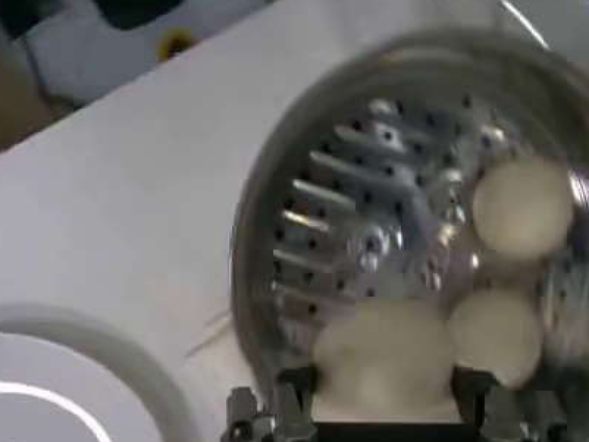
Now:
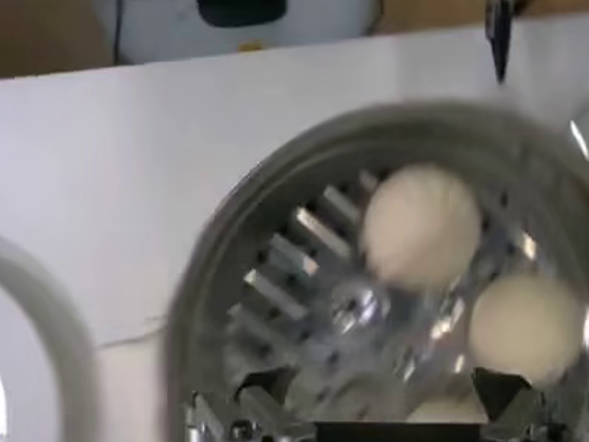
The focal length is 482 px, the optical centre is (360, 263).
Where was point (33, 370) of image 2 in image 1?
[125, 404]
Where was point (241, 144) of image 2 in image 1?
[213, 144]
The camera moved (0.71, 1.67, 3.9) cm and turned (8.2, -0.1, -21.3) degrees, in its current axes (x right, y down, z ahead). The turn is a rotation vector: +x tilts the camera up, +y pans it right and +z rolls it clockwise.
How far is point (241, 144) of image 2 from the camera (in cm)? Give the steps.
Match in image 1: (213, 144)
Lens distortion: small
Without the rotation = (213, 144) rotated by (-8.2, 0.1, 21.3) degrees = (258, 170)
Shift in y = 170 - 144 = 26 px
Pixels from centre = 170 - 263 = -93 px
Depth = (focal length * move down - pixels from centre * move ahead) / shift = (482 * 1.67 - (-93) * 3.9) / 26 = (804.94 - (-362.7)) / 26 = 1167.64 / 26 = 44.9 cm
